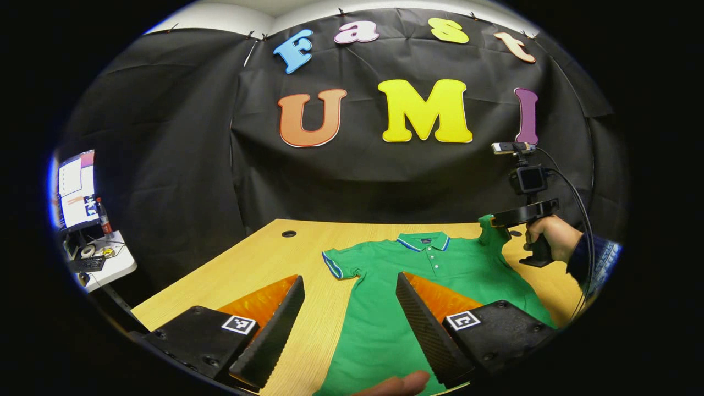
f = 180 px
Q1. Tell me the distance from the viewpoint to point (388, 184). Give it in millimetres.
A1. 645 millimetres

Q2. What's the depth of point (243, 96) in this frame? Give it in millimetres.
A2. 624 millimetres

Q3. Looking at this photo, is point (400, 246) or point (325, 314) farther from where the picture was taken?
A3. point (400, 246)

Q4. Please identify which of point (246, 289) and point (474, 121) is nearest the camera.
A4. point (246, 289)

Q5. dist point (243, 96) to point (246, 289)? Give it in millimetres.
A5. 946 millimetres

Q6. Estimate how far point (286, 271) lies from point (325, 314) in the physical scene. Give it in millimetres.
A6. 171 millimetres

